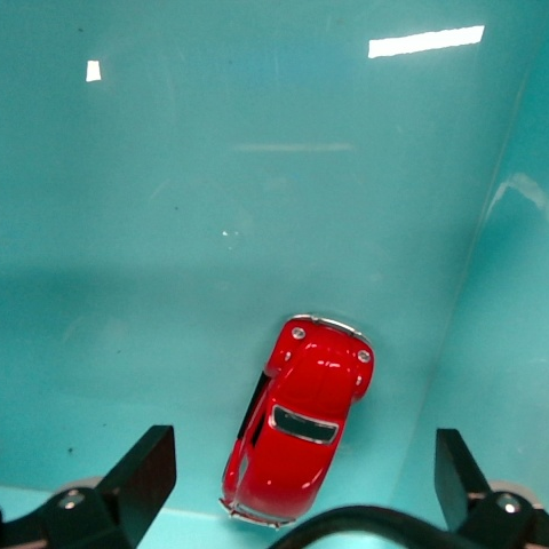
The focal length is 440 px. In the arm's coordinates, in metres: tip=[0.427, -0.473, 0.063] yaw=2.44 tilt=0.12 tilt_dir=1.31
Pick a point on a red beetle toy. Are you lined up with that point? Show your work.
Red beetle toy: at (301, 419)
Where the gripper would land: (308, 396)
Offset right in the picture ≈ -0.004 m
Offset up in the picture ≈ -0.010 m
Picture right, in the arm's axes = (cos(yaw), sin(yaw)) = (cos(2.44), sin(2.44)) = (-0.764, 0.645)
Picture up, in the arm's axes = (-sin(yaw), cos(yaw)) = (-0.645, -0.764)
Move = offset right × picture right + offset up × picture up = -0.004 × (-0.764, 0.645) + (-0.010) × (-0.645, -0.764) = (0.010, 0.005) m
Goal = tip + move = (0.427, -0.473) + (0.010, 0.005) = (0.437, -0.468) m
Distance to move = √(0.010² + 0.005²) = 0.011 m
Lined up (within 0.02 m)? 0.011 < 0.02, so yes
